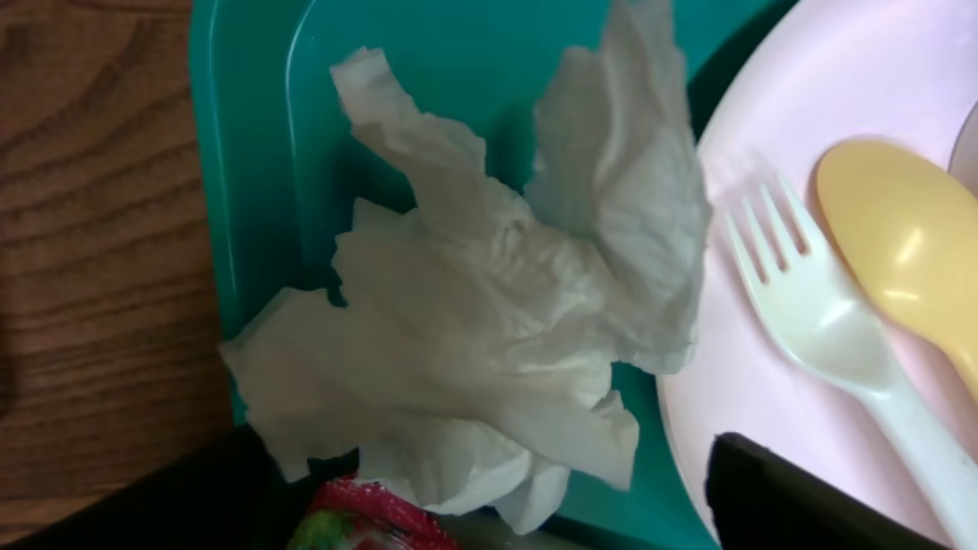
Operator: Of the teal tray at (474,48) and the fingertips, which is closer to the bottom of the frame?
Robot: the fingertips
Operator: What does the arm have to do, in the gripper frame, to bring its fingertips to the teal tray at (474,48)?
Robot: left 0.3 cm; up 6.9 cm; forward 6.0 cm
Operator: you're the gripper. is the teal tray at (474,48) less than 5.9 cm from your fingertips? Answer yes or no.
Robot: no
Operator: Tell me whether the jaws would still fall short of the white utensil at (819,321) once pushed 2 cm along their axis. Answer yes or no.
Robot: yes
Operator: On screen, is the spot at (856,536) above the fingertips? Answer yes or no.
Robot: no
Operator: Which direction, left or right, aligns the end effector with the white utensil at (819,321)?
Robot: right
